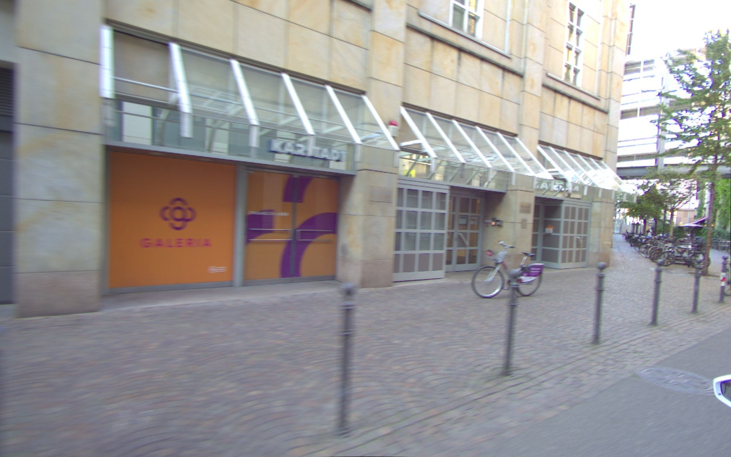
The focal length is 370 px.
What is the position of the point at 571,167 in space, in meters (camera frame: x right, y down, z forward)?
(7.00, -2.12, 12.91)

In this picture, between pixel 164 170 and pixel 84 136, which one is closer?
pixel 84 136

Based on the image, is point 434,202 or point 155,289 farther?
point 434,202

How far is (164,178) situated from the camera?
652 centimetres

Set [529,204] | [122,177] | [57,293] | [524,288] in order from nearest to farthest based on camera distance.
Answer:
[57,293] → [122,177] → [524,288] → [529,204]

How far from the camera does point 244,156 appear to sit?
6.57m

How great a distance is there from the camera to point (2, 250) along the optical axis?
17.0ft

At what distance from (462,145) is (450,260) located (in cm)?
321

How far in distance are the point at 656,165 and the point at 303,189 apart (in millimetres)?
22476

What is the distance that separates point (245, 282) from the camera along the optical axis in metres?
7.48

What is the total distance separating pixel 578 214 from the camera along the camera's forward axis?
1365 centimetres

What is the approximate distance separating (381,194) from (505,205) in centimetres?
476

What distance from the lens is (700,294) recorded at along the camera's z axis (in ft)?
29.1

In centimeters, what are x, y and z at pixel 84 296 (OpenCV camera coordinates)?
(-386, 84, 509)

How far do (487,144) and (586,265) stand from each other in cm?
704

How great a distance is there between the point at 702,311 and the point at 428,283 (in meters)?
5.31

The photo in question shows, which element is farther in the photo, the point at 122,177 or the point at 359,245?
the point at 359,245

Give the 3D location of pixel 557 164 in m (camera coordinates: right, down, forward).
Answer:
(6.28, -2.12, 12.42)

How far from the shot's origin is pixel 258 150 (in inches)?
263

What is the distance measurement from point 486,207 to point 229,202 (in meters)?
7.59

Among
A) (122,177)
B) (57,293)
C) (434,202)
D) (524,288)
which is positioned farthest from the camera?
(434,202)

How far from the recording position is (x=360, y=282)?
775 centimetres

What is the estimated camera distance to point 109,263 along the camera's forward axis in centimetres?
615
